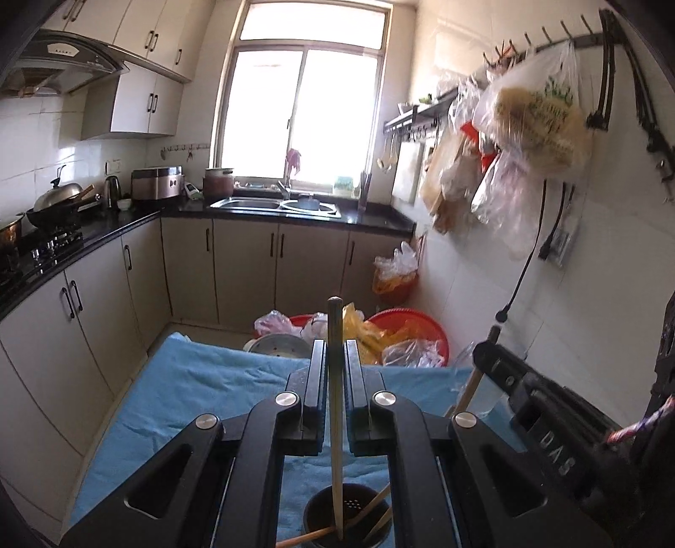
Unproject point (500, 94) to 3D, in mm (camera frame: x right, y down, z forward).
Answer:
(306, -348, 314)

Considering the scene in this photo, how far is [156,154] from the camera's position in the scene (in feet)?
4.88

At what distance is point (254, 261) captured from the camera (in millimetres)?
1364

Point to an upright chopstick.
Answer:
[336,422]

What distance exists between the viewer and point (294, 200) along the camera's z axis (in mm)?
1644

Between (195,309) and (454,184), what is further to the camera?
(195,309)

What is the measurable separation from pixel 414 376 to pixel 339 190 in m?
1.56

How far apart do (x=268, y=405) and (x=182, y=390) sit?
0.40 m

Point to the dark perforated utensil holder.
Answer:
(348, 521)

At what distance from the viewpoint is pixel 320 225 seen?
1.30 m

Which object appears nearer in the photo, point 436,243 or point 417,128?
point 436,243

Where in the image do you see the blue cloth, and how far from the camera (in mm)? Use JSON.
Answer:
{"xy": [203, 392], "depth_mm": 366}

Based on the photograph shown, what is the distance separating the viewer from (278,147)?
1.69 meters

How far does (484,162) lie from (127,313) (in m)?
1.59

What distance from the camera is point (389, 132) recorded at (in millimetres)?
1497

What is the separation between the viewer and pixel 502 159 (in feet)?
1.51

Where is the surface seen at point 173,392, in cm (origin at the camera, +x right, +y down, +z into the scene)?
(-27.3, 18.8, 34.5)

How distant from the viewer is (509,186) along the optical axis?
0.49 m

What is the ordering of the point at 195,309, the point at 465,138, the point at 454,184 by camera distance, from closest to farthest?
the point at 465,138
the point at 454,184
the point at 195,309

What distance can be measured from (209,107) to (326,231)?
1333 mm
